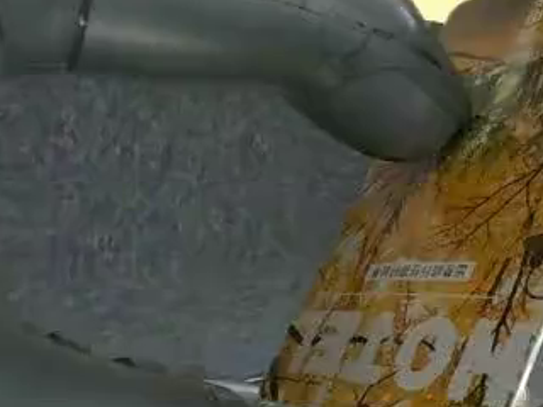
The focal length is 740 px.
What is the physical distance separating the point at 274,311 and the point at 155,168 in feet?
1.410

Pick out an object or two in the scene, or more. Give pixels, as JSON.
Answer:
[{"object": "card", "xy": [486, 194]}]

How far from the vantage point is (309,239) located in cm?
138.6

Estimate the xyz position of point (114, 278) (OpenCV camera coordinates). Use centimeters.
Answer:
(-24.4, 12.4, 126.9)

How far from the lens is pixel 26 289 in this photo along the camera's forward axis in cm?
122.1

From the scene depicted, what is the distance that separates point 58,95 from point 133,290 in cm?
38.2

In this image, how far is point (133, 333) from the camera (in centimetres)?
136.1

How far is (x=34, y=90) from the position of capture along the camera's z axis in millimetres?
1036

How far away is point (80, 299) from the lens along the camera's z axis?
50.01 inches

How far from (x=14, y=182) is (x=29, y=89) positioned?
14.4 cm

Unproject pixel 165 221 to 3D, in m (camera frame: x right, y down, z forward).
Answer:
(-0.160, 0.030, 1.236)

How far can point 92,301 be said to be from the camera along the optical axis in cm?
128.0

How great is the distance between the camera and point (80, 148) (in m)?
1.108

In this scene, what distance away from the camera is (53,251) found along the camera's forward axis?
1.194m

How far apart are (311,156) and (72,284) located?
1.411ft
